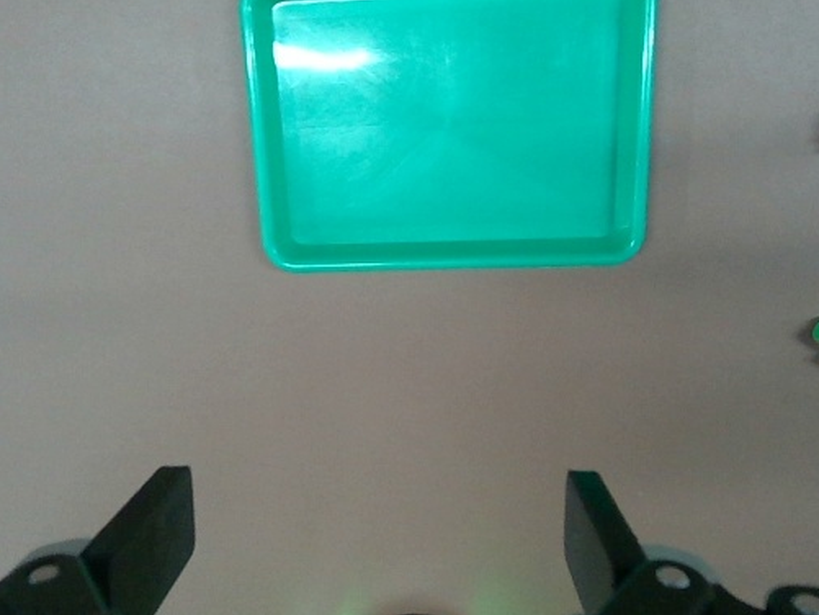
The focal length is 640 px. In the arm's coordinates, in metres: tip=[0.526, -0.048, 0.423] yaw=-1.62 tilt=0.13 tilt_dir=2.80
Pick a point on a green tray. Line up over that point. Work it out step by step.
Green tray: at (448, 257)
Going straight down, the gripper lands at: (426, 238)
Gap right in the image ~ 0.020 m
Gap up in the image ~ -0.015 m
Image right, in the arm's axes = (cos(yaw), sin(yaw)) = (cos(-1.62), sin(-1.62)) = (-0.049, -0.999)
Image up, in the arm's axes = (-sin(yaw), cos(yaw)) = (0.999, -0.049)
Move = gap right * image right + gap up * image up = 0.020 * (-0.049, -0.999) + (-0.015) * (0.999, -0.049) = (-0.016, -0.019) m
Goal = tip + move = (0.526, -0.048) + (-0.016, -0.019) = (0.510, -0.067) m
Distance to move = sqrt((-0.016)**2 + (-0.019)**2) = 0.025 m
Lined up before the move (within 0.02 m)? 0.025 >= 0.02, so no
